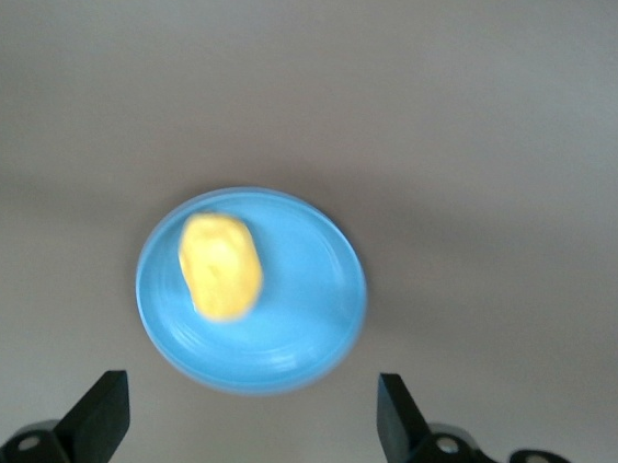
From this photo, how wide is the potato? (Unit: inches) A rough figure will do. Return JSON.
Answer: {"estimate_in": 2}
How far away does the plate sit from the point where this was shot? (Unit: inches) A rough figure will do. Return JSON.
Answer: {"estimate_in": 15}
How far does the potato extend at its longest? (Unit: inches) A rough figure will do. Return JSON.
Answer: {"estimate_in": 3}
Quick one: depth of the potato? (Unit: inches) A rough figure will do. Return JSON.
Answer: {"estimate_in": 13}
